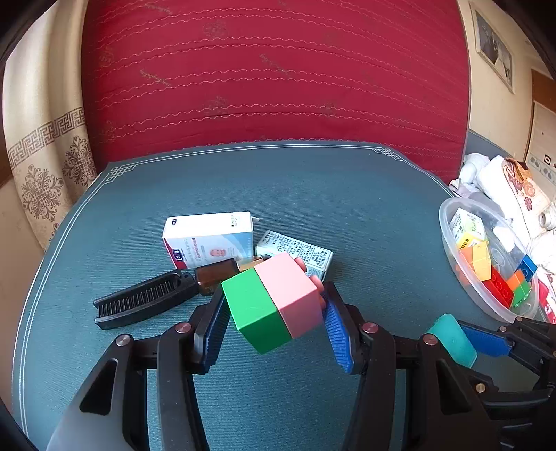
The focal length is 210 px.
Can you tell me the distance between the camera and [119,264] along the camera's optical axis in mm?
183

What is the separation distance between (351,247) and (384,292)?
6.2 centimetres

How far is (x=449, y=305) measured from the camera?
15.4 cm

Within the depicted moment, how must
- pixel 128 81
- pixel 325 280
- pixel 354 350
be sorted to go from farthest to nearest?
pixel 128 81
pixel 325 280
pixel 354 350

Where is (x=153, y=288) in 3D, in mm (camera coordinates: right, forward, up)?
(-99, 151, -47)

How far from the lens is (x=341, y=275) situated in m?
0.189

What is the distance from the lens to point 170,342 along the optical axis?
0.212 ft

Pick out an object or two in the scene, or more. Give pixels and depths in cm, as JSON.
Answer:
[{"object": "black comb", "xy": [142, 298], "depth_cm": 14.3}, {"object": "teal mat", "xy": [313, 194], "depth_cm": 29.4}, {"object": "green-and-pink block", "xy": [275, 302], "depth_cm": 8.5}]

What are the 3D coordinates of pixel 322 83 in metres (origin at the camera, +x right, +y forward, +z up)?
(0.134, 0.478, 0.416)

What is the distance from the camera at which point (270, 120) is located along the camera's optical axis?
0.510m

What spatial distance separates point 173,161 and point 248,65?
0.313m

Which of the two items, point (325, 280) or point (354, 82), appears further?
point (354, 82)

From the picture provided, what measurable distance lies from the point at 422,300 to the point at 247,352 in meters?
0.166

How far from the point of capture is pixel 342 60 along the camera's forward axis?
44.5 cm

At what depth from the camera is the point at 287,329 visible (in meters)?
0.089

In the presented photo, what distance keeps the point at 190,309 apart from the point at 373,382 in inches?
5.81

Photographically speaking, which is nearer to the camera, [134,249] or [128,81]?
[134,249]

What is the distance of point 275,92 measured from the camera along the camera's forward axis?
471 millimetres
